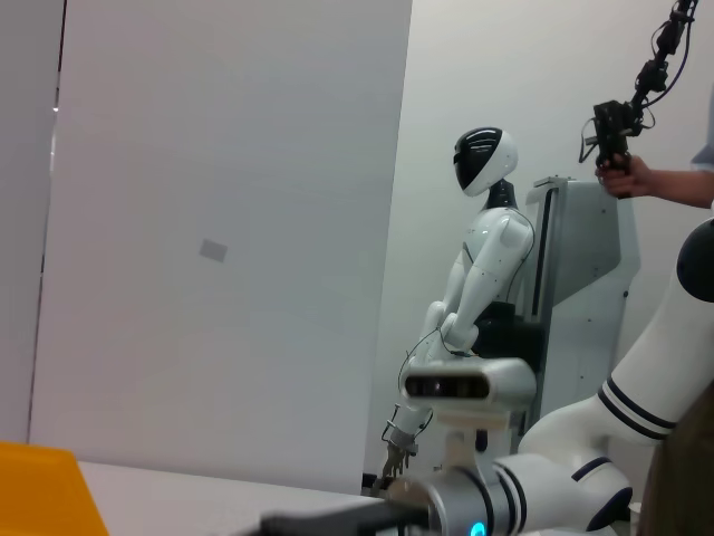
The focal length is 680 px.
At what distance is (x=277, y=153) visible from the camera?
794 millimetres

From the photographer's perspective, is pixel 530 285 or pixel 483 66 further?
pixel 483 66

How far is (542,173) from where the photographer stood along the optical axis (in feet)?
8.883

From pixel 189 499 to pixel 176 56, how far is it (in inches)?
19.51

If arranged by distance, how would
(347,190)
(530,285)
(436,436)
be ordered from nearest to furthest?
(347,190)
(530,285)
(436,436)

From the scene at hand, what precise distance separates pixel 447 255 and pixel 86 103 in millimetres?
2042

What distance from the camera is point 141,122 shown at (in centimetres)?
79.6

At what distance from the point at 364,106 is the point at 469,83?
2045mm

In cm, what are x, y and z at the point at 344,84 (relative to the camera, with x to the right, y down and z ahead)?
(-0.6, -21.6, 78.7)

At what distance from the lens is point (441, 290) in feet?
8.922

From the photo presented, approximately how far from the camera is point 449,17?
8.848 ft

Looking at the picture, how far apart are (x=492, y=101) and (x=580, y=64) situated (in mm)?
372

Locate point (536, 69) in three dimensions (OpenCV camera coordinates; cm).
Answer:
(73.5, -79.5, 270.4)

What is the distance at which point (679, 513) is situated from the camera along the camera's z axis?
153.1 centimetres

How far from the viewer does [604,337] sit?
6.587 feet

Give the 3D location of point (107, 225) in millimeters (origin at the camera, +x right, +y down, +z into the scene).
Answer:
(-284, -54, 803)

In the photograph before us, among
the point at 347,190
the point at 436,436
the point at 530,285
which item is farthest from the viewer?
the point at 436,436

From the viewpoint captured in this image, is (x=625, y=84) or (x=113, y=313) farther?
(x=625, y=84)

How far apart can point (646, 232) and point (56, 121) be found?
220.3 centimetres

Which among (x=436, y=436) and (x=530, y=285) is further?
(x=436, y=436)

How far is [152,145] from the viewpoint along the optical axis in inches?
31.40

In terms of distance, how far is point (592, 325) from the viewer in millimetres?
2007

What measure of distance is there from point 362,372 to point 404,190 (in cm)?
197.9
